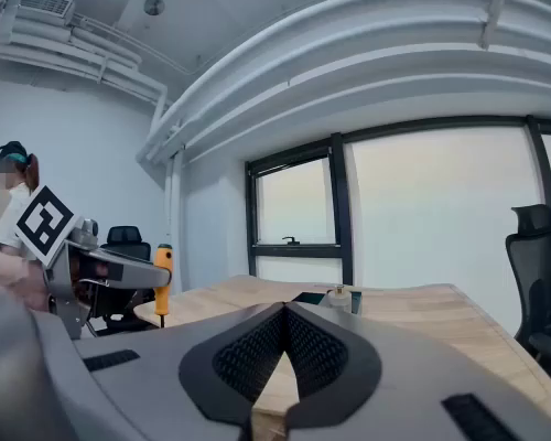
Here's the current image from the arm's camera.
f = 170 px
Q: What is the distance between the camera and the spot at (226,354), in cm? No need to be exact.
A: Roughly 6 cm.
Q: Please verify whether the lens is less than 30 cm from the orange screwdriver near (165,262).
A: Yes
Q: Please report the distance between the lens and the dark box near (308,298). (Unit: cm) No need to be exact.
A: The camera is 65 cm from the dark box near (308,298).
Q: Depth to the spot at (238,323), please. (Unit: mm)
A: Close to 82 mm.
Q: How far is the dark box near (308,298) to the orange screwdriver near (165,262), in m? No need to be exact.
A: roughly 0.59 m
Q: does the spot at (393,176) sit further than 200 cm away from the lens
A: No
